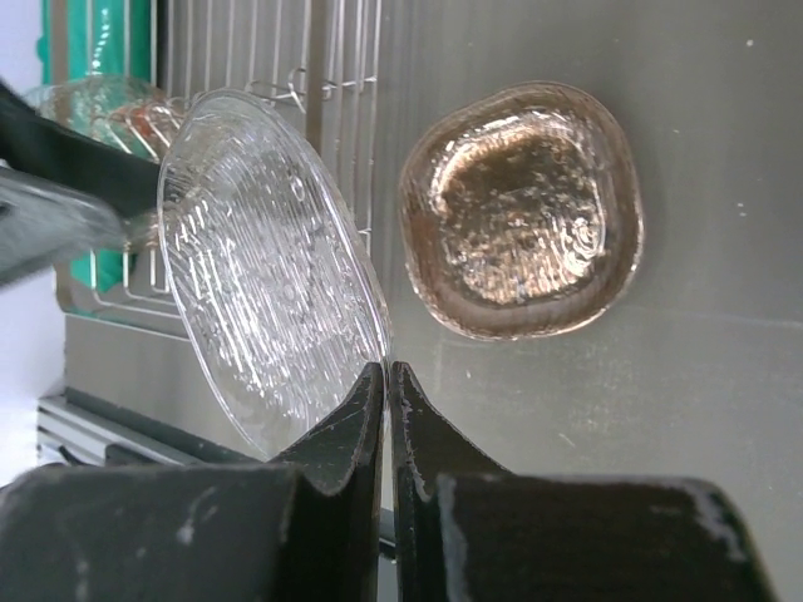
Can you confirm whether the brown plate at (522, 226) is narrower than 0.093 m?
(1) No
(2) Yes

1

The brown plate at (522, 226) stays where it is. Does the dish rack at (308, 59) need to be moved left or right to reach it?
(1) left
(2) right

2

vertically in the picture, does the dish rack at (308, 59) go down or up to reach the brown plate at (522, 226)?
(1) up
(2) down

2

